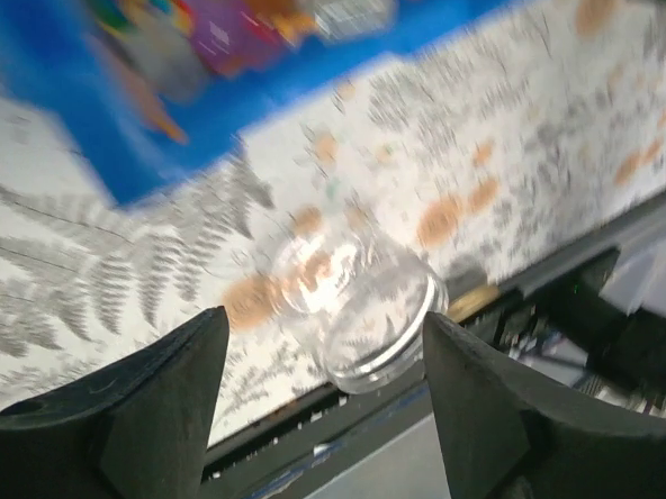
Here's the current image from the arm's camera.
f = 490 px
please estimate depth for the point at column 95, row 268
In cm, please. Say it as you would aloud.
twenty-one centimetres
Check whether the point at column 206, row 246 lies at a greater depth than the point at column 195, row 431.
yes
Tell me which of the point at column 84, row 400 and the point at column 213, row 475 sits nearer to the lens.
the point at column 84, row 400
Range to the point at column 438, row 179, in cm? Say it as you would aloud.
thirty-two centimetres
